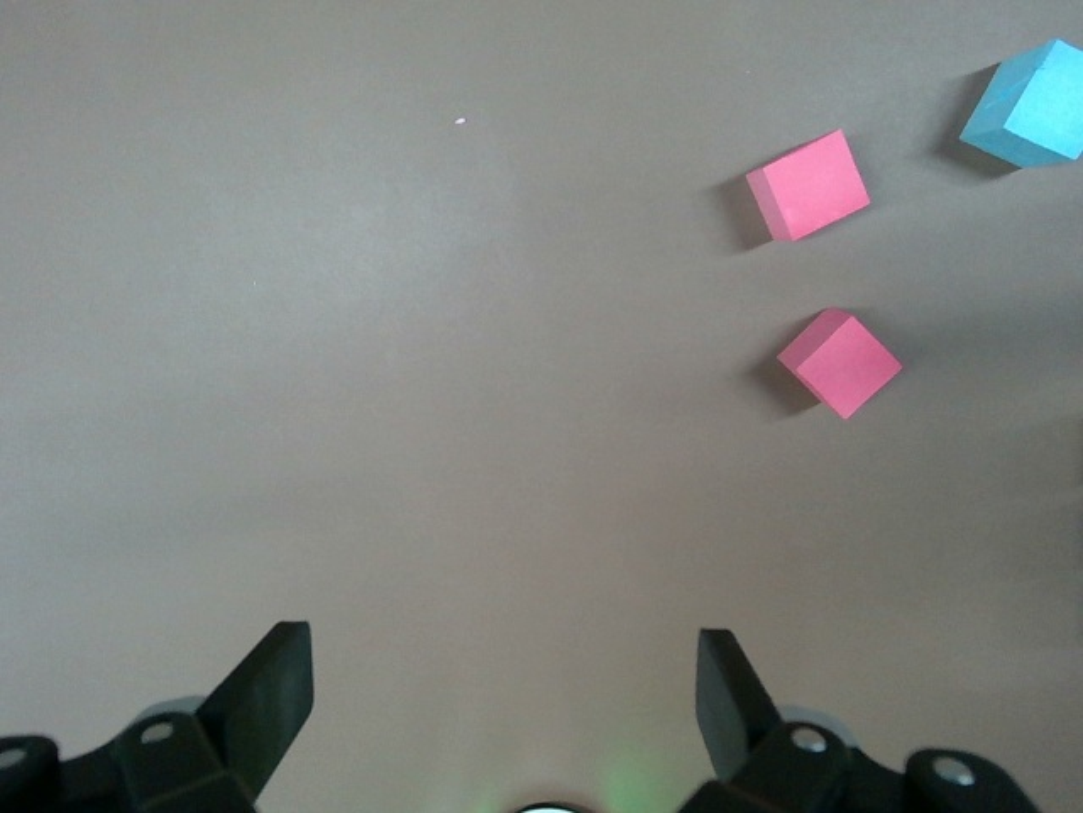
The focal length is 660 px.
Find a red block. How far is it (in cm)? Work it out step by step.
Pixel: (809, 183)
Opposite edges: (791, 152), (825, 226)
Size in the image = sqrt((825 - 791)**2 + (226 - 152)**2) = 81 px
Real size ~ 6.0 cm
Distance = focal length * real size / size in the image = 660 * 6.0 / 81 = 48.9 cm
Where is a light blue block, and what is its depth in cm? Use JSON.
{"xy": [1028, 105], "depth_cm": 45.9}
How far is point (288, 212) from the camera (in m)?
0.57
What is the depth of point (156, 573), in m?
0.67
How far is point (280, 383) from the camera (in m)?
0.61
